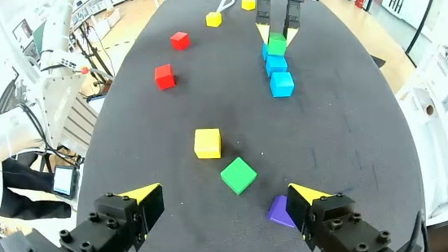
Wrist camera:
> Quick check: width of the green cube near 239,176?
For the green cube near 239,176, the width is 31 millimetres.
